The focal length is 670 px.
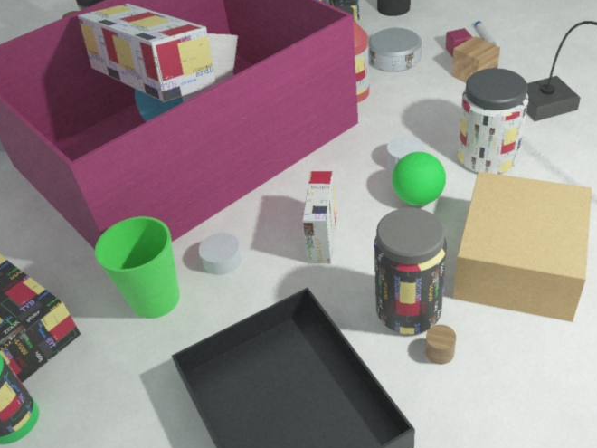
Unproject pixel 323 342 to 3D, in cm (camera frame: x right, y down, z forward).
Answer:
(2.6, 12.5, 69.9)

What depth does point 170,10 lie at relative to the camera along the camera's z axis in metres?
1.015

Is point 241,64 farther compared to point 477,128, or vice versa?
point 241,64

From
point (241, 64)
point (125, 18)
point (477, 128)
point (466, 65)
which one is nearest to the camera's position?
point (477, 128)

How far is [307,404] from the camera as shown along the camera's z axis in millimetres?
650

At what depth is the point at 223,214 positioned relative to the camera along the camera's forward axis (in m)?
0.859

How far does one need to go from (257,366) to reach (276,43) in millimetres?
533

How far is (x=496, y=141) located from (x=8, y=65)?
0.640 meters

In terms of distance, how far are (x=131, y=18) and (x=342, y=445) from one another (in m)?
0.590

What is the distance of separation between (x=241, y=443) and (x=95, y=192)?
0.995 feet

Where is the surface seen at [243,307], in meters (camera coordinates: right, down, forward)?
(-0.061, 0.093, 0.749)

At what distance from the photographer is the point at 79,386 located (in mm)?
699

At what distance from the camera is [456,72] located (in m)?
1.016

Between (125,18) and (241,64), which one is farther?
(241,64)

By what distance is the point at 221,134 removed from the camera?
79.9cm

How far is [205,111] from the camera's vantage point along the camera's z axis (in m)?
0.766

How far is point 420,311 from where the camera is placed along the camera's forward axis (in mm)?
665

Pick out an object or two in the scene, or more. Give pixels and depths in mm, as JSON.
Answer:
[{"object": "can", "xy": [394, 50], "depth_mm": 1033}, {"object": "box", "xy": [148, 51], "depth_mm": 779}, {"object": "jar", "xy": [492, 120], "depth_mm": 794}]
